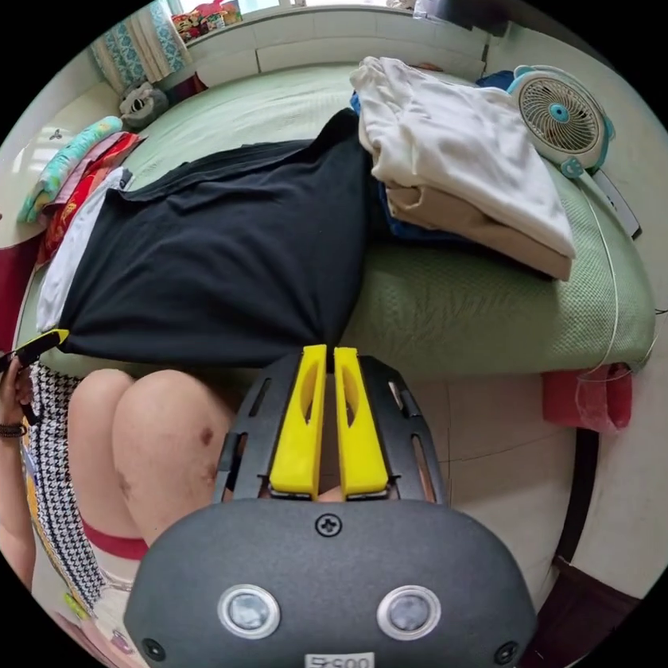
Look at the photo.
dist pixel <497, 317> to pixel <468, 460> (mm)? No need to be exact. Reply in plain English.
That's roughly 565 mm.
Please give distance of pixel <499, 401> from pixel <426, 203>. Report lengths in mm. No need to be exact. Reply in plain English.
Roughly 726 mm.
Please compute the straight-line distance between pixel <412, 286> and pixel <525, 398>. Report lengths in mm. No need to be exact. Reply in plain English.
Somewhere around 739 mm.
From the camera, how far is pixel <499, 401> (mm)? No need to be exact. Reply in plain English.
Close to 582 mm.
